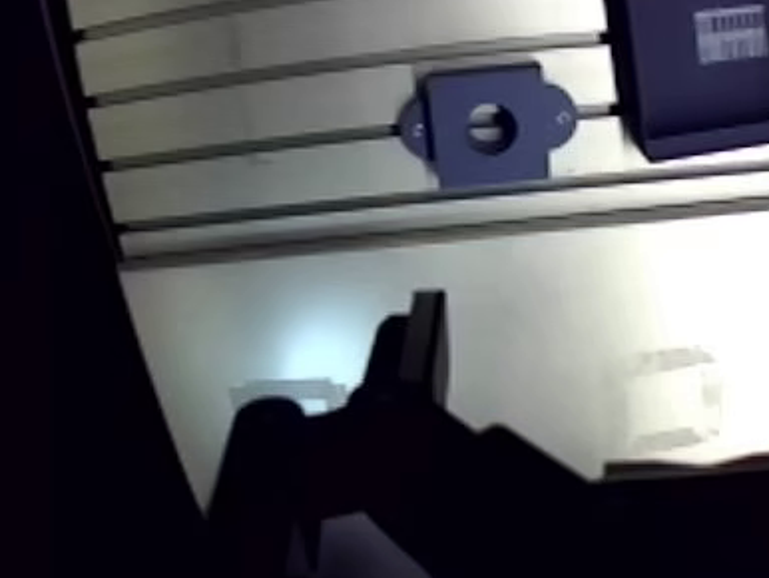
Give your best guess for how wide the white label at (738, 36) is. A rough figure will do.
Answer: 0.04 m
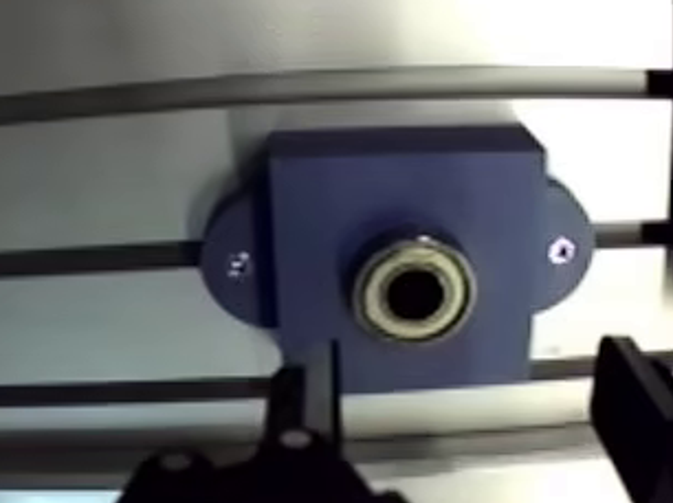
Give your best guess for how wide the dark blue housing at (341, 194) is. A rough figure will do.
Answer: 0.08 m
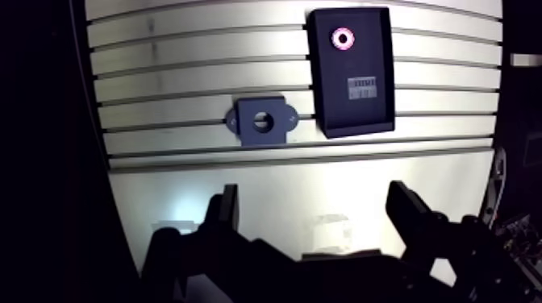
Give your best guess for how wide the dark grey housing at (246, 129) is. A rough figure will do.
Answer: 0.08 m
